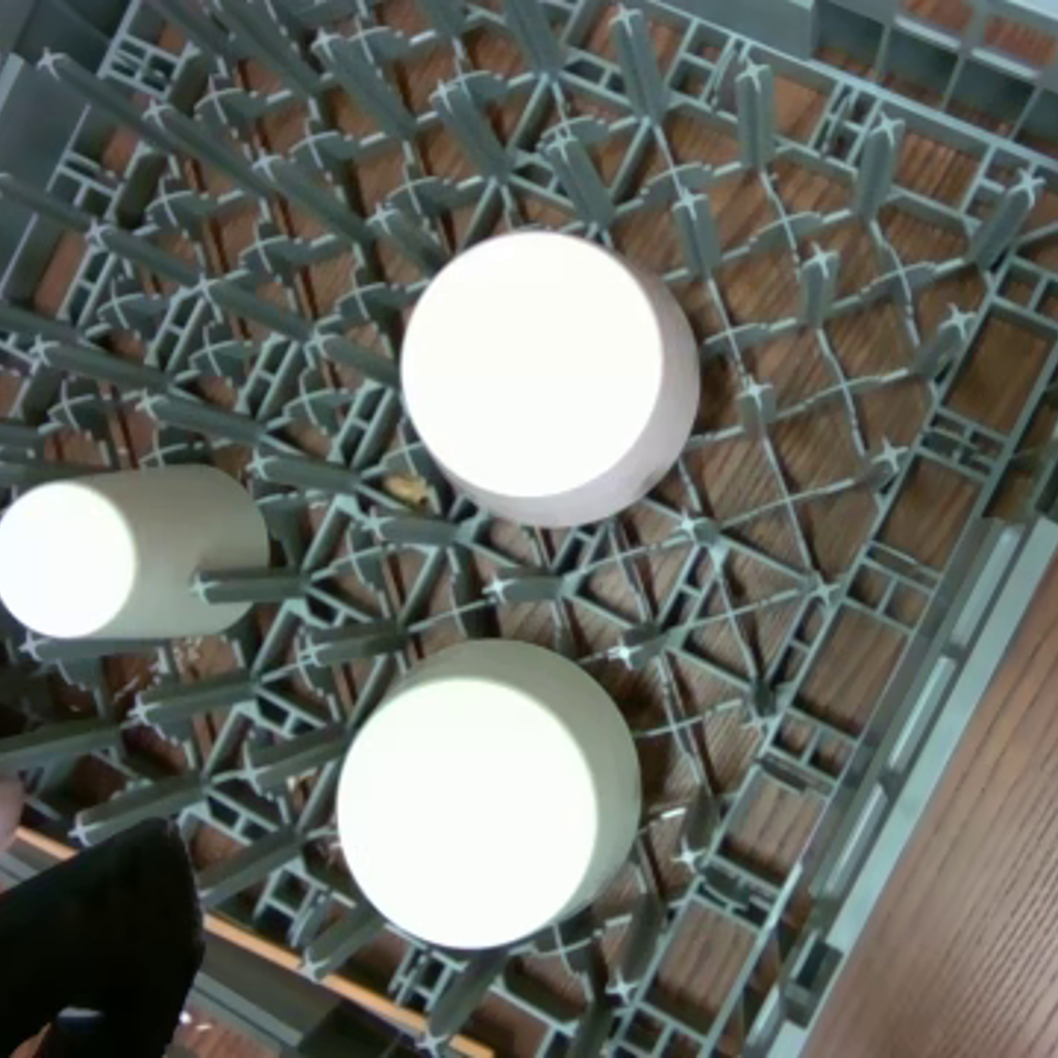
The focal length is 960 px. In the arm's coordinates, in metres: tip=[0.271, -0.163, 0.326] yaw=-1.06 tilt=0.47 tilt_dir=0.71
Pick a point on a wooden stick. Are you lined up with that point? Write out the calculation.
Wooden stick: pixel (227, 930)
Going straight down, the gripper lands at: (725, 625)
Error right in the picture ≈ -0.218 m
Error up in the picture ≈ -0.136 m
Picture right, in the arm's axes = (cos(yaw), sin(yaw)) = (cos(-1.06), sin(-1.06)) = (0.489, -0.872)
Picture up, in the arm's axes = (-sin(yaw), cos(yaw)) = (0.872, 0.489)
Move = error right · picture right + error up · picture up = -0.218 · (0.489, -0.872) + (-0.136) · (0.872, 0.489) = (-0.225, 0.124) m
Target = tip + move = (0.271, -0.163) + (-0.225, 0.124) = (0.046, -0.039) m
Distance to move = √((-0.225)² + 0.124²) = 0.257 m
Lined up (within 0.02 m)? 0.257 ≥ 0.02, so no
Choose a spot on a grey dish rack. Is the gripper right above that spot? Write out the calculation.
Grey dish rack: pixel (921, 186)
Going straight down, the gripper lands at: (725, 625)
Error right in the picture ≈ 0.087 m
Error up in the picture ≈ 0.193 m
Picture right, in the arm's axes = (cos(yaw), sin(yaw)) = (cos(-1.06), sin(-1.06)) = (0.489, -0.872)
Picture up, in the arm's axes = (-sin(yaw), cos(yaw)) = (0.872, 0.489)
Move = error right · picture right + error up · picture up = 0.087 · (0.489, -0.872) + 0.193 · (0.872, 0.489) = (0.211, 0.019) m
Target = tip + move = (0.271, -0.163) + (0.211, 0.019) = (0.482, -0.144) m
Distance to move = √(0.211² + 0.019²) = 0.212 m
Lined up (within 0.02 m)? 0.212 ≥ 0.02, so no
